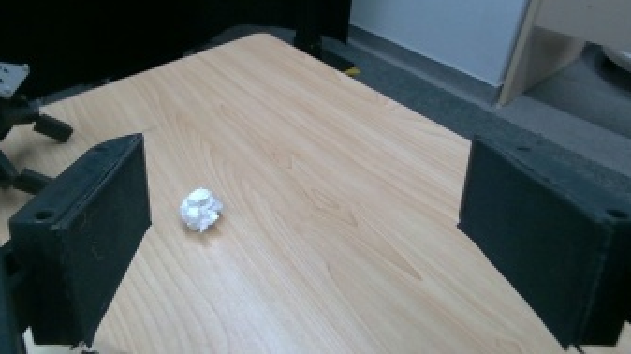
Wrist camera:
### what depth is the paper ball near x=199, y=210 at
The paper ball near x=199, y=210 lies at roughly 37.0 cm from the camera.

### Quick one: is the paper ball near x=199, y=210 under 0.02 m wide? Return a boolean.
false

